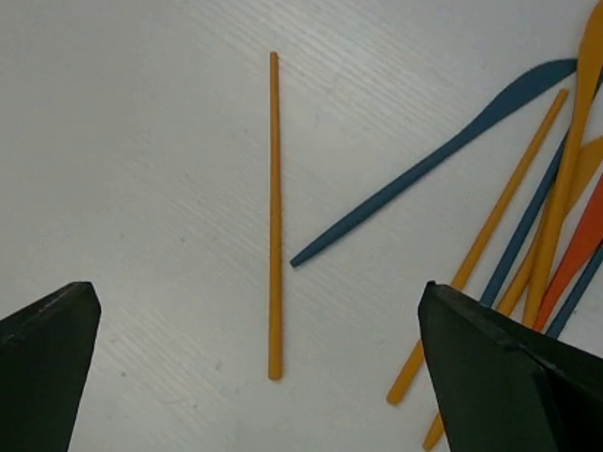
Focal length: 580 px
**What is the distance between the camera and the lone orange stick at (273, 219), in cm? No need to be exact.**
33 cm.

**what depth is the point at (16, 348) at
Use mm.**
98 mm.

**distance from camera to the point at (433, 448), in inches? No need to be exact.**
12 in.

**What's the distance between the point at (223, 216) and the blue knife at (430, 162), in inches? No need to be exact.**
5 in.

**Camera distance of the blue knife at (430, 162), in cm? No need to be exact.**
32 cm.

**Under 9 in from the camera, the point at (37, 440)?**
Yes.

